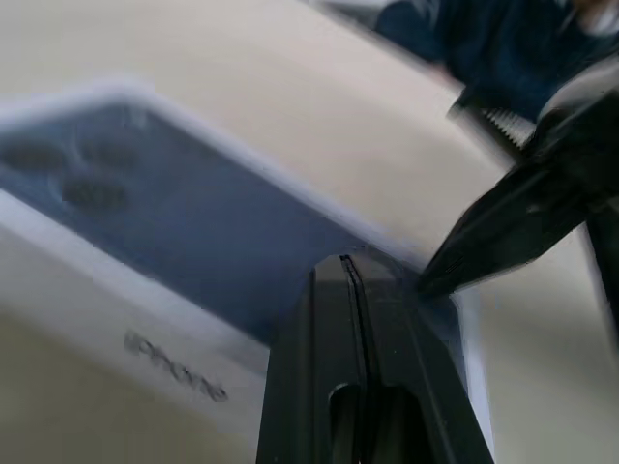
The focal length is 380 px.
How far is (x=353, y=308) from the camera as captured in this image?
6.9cm

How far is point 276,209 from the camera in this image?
0.147 metres

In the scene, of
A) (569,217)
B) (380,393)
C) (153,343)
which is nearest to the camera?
(380,393)

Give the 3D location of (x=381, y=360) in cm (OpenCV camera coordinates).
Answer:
(1.1, 2.0, 6.0)

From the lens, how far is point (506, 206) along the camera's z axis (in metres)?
0.129

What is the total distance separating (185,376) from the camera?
0.095 m

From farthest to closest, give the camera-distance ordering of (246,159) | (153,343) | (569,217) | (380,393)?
(246,159)
(569,217)
(153,343)
(380,393)

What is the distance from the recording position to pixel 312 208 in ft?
0.520

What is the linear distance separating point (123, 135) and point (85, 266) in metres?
0.062

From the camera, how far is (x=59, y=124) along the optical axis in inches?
5.10

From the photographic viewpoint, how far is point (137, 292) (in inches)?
3.76

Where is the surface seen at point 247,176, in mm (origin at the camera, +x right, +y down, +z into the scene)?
(-26, -24, 155)

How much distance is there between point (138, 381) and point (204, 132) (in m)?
0.108

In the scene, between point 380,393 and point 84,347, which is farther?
point 84,347

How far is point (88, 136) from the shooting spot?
13.0cm

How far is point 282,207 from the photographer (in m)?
0.150

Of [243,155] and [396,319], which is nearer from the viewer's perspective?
[396,319]

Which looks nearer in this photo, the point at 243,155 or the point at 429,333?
the point at 429,333

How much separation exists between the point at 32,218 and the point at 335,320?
0.282ft

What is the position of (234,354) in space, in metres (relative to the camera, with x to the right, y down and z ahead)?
(-0.019, 0.029, 0.093)
